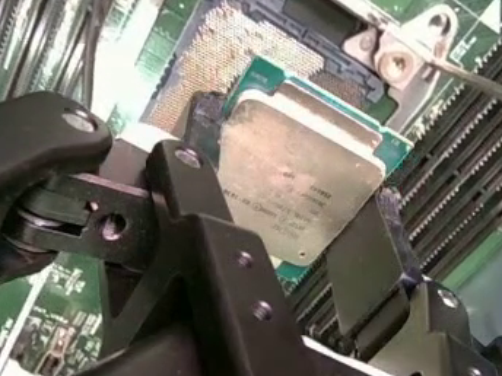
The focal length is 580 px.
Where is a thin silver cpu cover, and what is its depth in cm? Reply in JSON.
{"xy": [301, 168], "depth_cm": 14.7}
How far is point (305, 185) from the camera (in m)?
0.151
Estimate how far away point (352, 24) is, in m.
0.142
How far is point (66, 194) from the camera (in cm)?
10.1
